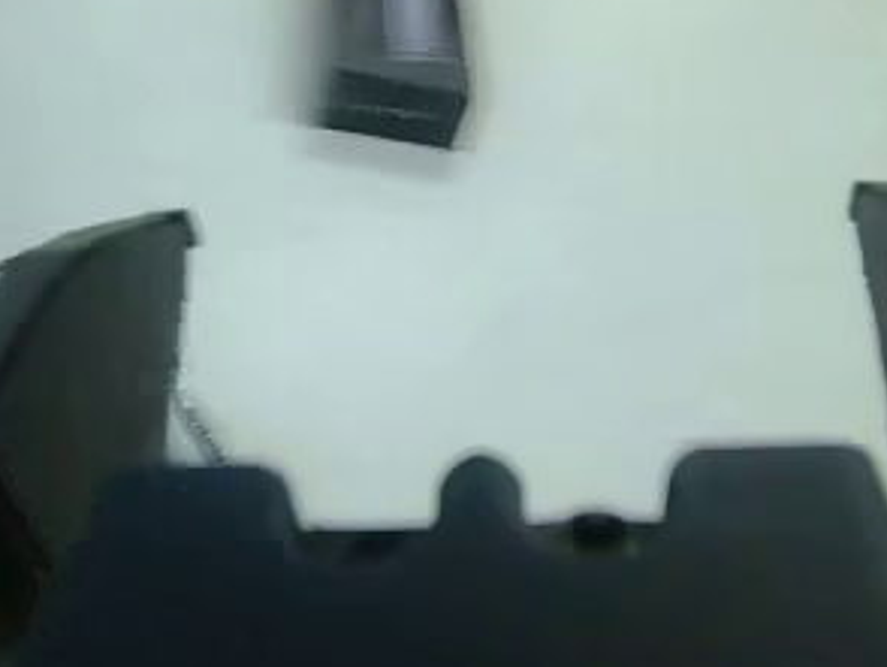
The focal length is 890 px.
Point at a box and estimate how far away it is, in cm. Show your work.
Pixel: (393, 52)
Opposite edges: (330, 15), (459, 26)
Size in the image = sqrt((459 - 330)^2 + (26 - 15)^2) = 129 px
Actual size ≈ 4.7 cm
Distance from the camera = focal length * actual size / size in the image = 890 * 4.7 / 129 = 32.4 cm
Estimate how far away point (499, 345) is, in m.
0.272
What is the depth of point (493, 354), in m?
0.270
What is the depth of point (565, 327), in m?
0.288
